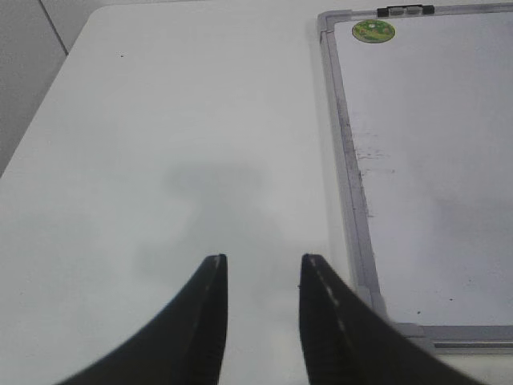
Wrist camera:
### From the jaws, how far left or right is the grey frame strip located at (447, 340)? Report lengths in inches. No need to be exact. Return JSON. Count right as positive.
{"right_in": 5}

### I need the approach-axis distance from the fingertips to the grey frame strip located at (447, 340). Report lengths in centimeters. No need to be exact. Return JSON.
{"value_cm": 13}

